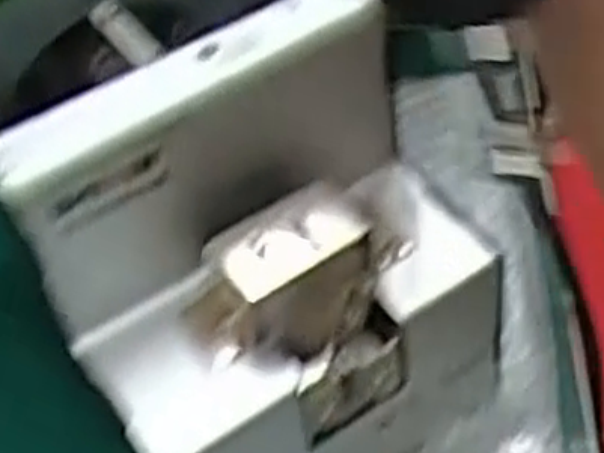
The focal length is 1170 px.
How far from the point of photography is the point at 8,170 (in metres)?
0.316

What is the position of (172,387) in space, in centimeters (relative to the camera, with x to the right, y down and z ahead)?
(-3.7, 4.6, 34.2)

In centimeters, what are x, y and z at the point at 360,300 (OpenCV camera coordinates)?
(1.8, 2.2, 35.0)

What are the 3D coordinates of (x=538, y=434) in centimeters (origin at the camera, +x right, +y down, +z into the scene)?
(8.2, 7.2, 40.4)

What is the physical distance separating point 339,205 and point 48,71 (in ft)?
0.369

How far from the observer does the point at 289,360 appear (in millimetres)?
344

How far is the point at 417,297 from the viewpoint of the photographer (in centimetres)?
36.0

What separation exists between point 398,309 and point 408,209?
0.124 ft

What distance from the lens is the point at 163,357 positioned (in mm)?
348

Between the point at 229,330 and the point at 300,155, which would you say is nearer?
the point at 229,330

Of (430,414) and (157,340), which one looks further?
(430,414)

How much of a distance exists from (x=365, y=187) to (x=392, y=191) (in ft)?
0.034

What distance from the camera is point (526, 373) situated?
415 millimetres

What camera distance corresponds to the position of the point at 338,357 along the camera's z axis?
1.164 ft

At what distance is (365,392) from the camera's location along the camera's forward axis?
1.184 feet

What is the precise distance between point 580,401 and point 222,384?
14.6 cm

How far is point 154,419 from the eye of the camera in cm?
33.9

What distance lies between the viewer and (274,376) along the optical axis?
34.0 centimetres
